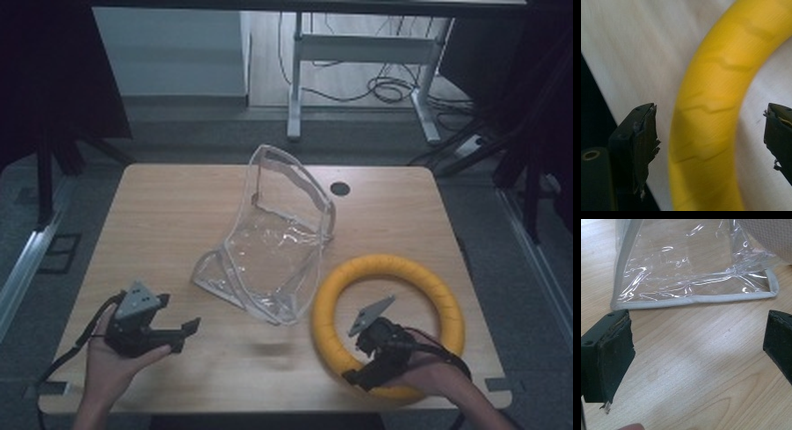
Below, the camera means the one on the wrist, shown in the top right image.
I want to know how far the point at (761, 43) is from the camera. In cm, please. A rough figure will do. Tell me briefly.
Depth: 11 centimeters.
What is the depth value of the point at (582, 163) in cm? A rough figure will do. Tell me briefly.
6 centimeters from the camera.
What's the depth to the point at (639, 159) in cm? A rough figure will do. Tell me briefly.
Looks like 7 centimeters.
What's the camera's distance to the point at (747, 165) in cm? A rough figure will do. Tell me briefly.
Depth: 14 centimeters.
